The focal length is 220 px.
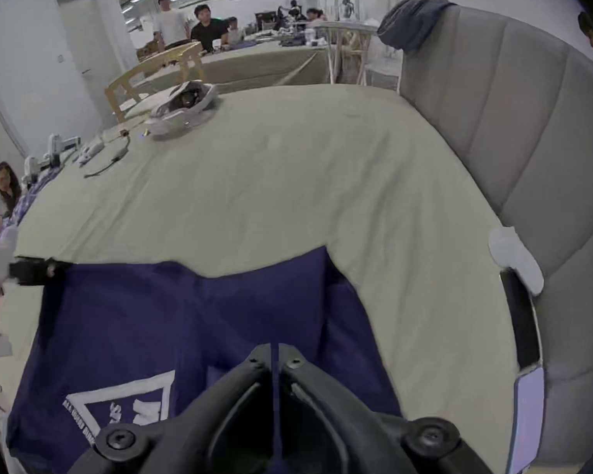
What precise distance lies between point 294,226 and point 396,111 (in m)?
0.545

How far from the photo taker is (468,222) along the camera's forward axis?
309 millimetres

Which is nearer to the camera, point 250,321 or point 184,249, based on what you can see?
point 250,321

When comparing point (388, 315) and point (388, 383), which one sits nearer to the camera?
point (388, 383)

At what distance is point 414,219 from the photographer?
313mm

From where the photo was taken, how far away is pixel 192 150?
1.515 ft

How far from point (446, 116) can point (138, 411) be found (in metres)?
0.829

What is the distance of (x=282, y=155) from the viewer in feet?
1.367

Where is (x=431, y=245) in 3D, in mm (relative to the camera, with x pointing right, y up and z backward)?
(197, -10, -284)

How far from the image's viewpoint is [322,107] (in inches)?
22.11

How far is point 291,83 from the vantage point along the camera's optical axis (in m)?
1.579

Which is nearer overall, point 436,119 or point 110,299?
point 110,299

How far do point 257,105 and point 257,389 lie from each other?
0.716 m

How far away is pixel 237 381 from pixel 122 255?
0.352 meters

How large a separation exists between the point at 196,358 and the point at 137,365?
0.297ft

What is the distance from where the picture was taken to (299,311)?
232 millimetres

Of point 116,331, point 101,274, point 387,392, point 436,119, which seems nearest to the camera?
point 387,392

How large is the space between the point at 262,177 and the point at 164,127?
403mm

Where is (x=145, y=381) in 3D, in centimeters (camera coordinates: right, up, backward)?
(-18.0, -17.5, -18.5)

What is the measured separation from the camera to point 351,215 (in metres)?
0.319

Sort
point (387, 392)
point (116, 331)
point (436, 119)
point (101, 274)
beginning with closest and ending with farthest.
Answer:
1. point (387, 392)
2. point (116, 331)
3. point (101, 274)
4. point (436, 119)

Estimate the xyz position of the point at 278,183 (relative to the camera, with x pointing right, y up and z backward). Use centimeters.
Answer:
(-2.9, 9.0, -36.5)

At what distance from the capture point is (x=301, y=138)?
0.455m
